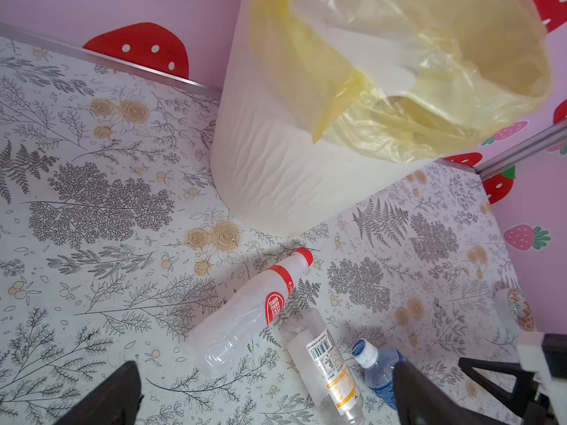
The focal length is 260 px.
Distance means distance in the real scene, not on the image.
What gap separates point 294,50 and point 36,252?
32.5 cm

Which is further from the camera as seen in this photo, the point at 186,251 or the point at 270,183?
the point at 186,251

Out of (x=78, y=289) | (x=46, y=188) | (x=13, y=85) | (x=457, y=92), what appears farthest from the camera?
(x=13, y=85)

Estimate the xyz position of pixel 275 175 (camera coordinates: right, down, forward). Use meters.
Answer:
(-0.010, -0.035, 0.273)

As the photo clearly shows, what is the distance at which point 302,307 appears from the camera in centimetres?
38.2

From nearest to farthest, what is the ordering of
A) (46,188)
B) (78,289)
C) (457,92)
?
1. (457,92)
2. (78,289)
3. (46,188)

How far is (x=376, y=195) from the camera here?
1.799 ft

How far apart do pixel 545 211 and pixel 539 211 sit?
0.01 m

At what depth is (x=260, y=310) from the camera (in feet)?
0.97

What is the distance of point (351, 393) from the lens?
30.6 centimetres

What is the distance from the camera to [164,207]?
1.143ft

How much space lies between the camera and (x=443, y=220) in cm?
61.9

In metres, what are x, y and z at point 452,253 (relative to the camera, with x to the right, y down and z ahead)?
(0.369, 0.087, 0.587)

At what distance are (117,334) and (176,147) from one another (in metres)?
0.25

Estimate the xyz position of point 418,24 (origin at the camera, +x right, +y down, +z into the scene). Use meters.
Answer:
(0.067, -0.087, 0.138)

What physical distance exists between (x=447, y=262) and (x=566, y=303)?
330 millimetres

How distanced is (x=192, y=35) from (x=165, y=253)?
31.6cm

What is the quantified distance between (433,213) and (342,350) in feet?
1.28

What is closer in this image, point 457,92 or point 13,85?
point 457,92

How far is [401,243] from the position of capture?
0.53 meters

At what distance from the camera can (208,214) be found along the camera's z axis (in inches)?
14.63

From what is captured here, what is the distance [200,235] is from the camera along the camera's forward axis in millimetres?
355

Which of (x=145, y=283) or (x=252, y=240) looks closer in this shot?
(x=145, y=283)
